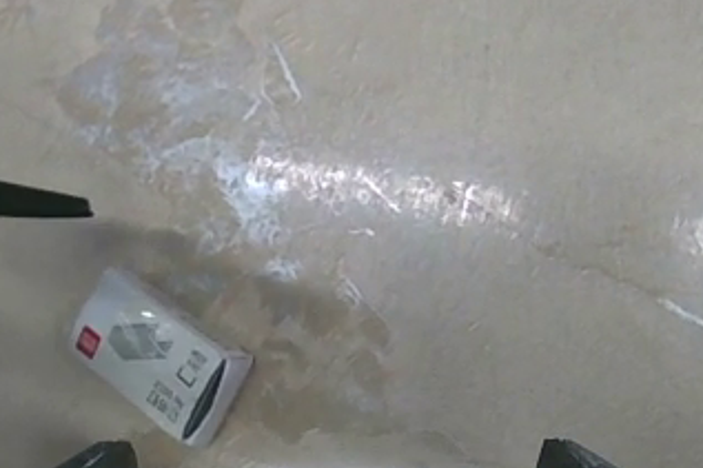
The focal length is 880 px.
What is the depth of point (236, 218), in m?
0.271
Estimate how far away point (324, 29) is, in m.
0.259
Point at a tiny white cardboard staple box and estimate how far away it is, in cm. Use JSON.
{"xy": [134, 340], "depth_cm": 26.5}
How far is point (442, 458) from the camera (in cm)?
23.9
